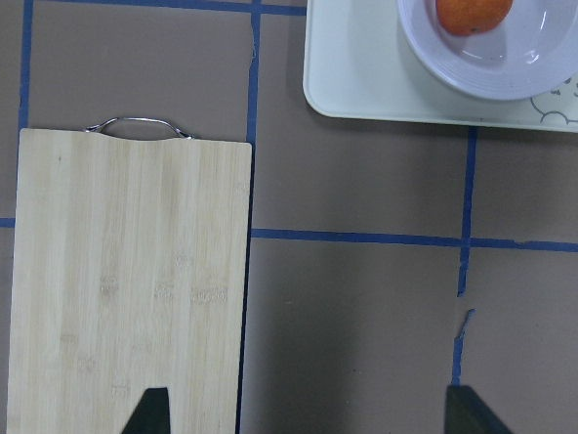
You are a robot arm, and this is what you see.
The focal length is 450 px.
Operator question: is the orange @ (462,17) to the gripper's left in this view? Answer yes or no.
no

How far does the hand need to go straight ahead to be even with the orange @ (462,17)?
31.8 centimetres

how far to the tray @ (364,73) from gripper tips in each direction
right by 8.7 centimetres, up by 19.2 centimetres, forward by 34.5 centimetres

